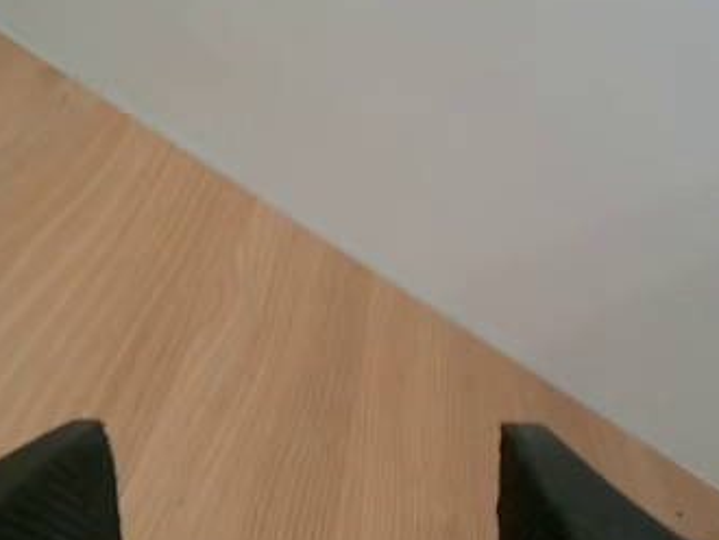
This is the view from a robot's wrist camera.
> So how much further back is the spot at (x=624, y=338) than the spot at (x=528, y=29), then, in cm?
9.7
